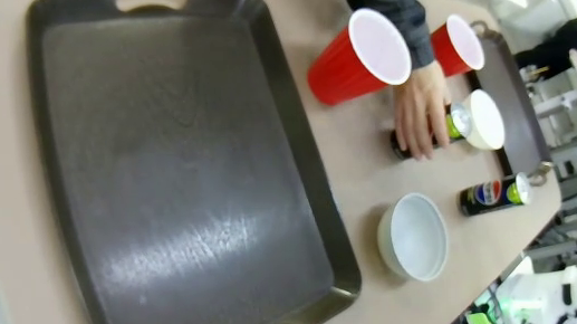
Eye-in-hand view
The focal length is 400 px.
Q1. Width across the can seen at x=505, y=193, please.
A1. About 4.7 centimetres

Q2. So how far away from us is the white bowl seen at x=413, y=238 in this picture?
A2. About 55.3 centimetres

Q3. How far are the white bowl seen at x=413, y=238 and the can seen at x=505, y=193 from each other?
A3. About 17.4 centimetres

